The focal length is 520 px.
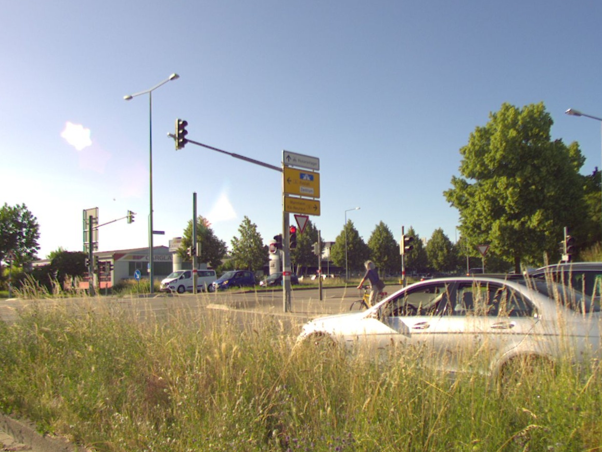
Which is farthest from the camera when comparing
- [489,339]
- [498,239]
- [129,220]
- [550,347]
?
[129,220]

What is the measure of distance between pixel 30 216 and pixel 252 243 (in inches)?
1059

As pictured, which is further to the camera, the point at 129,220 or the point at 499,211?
the point at 129,220

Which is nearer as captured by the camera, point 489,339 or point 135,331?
point 489,339

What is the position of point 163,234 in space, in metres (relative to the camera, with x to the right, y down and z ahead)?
(-8.19, 0.50, 30.58)

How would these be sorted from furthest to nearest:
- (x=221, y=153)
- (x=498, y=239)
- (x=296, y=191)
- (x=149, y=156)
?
(x=498, y=239) → (x=149, y=156) → (x=296, y=191) → (x=221, y=153)

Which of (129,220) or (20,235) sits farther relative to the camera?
(20,235)

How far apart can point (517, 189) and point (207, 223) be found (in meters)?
36.5

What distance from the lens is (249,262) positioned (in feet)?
220

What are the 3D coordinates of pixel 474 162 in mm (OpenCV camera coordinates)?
(12002, -4234, 36879)

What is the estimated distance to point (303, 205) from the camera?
1996 centimetres

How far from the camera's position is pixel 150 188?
30171mm

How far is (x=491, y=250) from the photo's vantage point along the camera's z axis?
113 ft

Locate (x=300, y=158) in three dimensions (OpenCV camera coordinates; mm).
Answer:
(-42, -2490, 20063)

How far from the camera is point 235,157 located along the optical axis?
59.1 ft

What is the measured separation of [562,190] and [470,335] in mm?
33533

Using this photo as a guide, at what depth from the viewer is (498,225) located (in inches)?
1297

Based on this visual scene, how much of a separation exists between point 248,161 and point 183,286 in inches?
1032

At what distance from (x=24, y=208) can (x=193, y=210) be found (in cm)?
4094

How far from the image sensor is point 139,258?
69077mm

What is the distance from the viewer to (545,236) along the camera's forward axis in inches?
1285

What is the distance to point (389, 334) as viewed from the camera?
625cm

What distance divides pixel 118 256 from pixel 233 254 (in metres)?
15.1
